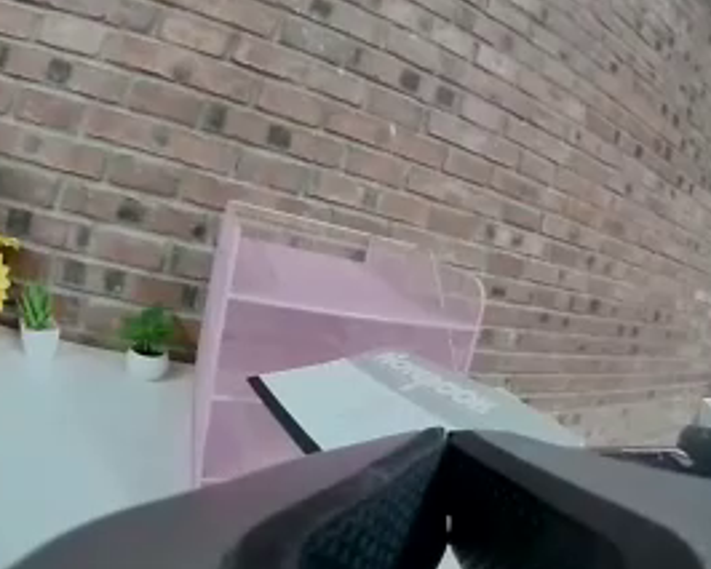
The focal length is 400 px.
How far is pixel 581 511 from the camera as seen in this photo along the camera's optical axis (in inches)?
2.48

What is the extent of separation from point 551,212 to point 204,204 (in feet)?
2.405

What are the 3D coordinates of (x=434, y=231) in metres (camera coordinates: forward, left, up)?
(0.770, -0.152, 0.104)

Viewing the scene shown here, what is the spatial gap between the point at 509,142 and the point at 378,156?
300 mm

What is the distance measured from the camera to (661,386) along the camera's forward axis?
1227 millimetres

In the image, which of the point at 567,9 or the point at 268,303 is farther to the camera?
the point at 567,9

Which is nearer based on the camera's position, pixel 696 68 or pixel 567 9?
pixel 567 9

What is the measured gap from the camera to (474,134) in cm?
74.1

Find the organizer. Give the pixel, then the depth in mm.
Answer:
(284, 337), 318 mm

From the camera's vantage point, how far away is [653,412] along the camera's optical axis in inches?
49.11

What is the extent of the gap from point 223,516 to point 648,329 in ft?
4.677

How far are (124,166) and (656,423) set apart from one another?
71.34 inches

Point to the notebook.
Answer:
(380, 402)

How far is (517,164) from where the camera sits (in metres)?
0.791

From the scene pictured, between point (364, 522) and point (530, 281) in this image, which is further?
point (530, 281)

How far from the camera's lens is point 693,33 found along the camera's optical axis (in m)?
0.884

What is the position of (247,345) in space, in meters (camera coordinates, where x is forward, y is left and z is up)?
(0.307, 0.082, -0.046)

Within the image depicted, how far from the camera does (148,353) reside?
58.3 cm

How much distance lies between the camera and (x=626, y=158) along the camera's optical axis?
89.6 cm
